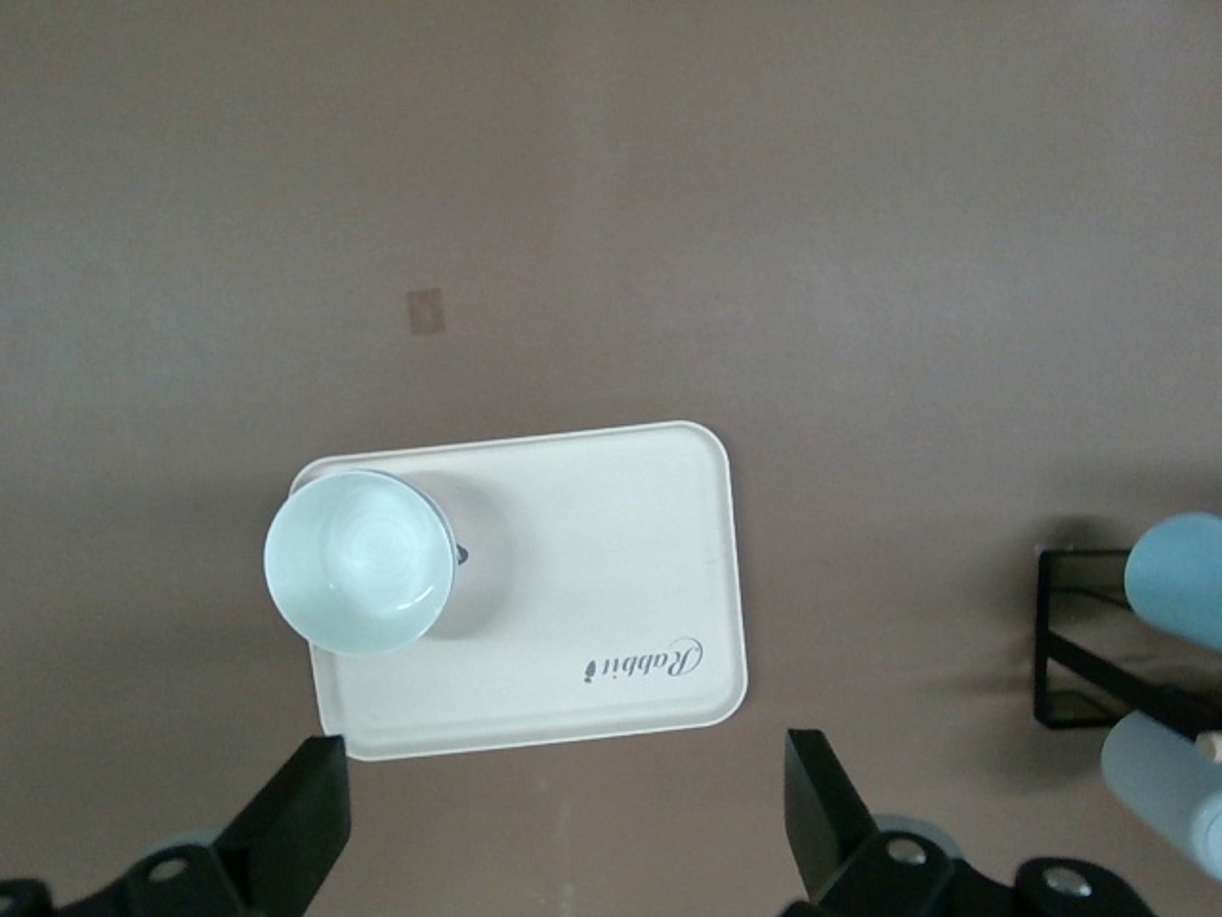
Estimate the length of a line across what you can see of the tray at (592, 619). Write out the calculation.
Real size ≈ 21.9 cm
Edges: (507, 441), (538, 741)
Apparent size = sqrt((538 - 507)^2 + (741 - 441)^2) = 302 px
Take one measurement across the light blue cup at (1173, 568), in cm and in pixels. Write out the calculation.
Real size ≈ 6.7 cm
Edges: (1173, 516), (1173, 633)
Apparent size = 633 - 516 = 117 px
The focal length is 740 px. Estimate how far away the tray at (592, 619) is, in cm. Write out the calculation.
Depth = focal length * real size / apparent size = 740 * 21.9 / 302 = 53.7 cm
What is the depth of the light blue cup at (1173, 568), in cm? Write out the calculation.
Depth = focal length * real size / apparent size = 740 * 6.7 / 117 = 42.4 cm
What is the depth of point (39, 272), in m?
0.50
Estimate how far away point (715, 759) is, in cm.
54.3
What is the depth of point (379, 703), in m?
0.53
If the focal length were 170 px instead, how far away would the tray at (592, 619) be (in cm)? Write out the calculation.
Depth = focal length * real size / apparent size = 170 * 21.9 / 302 = 12.3 cm
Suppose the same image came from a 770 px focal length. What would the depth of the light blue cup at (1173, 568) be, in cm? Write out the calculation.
Depth = focal length * real size / apparent size = 770 * 6.7 / 117 = 44.1 cm
